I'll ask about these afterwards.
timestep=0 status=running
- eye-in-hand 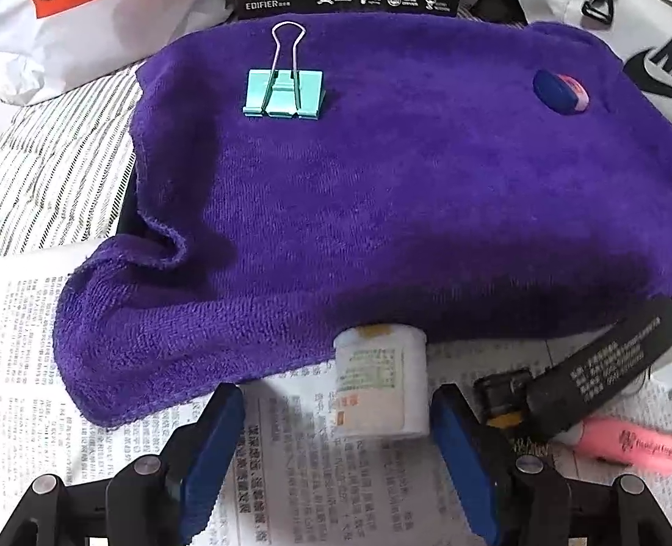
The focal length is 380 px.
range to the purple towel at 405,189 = 16 centimetres
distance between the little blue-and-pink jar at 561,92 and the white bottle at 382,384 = 23 centimetres
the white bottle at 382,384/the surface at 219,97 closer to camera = the white bottle at 382,384
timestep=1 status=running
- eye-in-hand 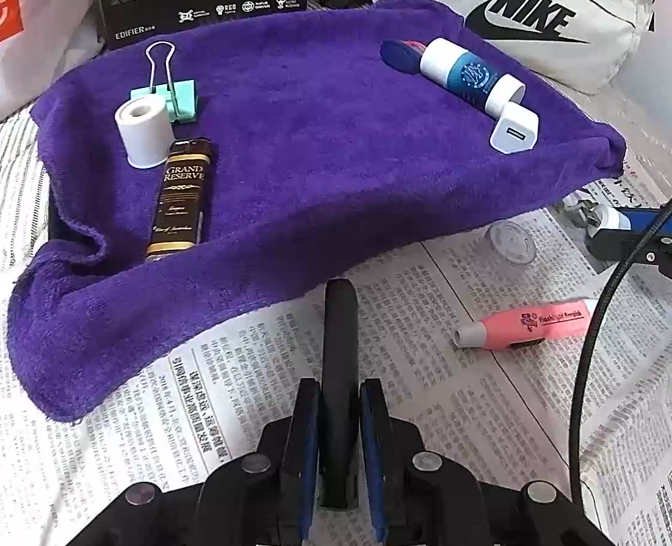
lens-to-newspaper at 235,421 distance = 12 centimetres
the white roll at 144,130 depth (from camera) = 16 centimetres
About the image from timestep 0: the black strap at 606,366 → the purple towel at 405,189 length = 11 centimetres
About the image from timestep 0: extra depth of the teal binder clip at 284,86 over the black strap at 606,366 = 8 centimetres
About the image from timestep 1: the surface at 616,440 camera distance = 12 centimetres
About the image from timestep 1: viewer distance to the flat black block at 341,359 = 12 centimetres
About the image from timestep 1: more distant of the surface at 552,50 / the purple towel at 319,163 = the surface at 552,50
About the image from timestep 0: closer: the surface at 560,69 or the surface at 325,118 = the surface at 325,118
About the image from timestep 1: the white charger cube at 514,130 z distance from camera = 21 centimetres
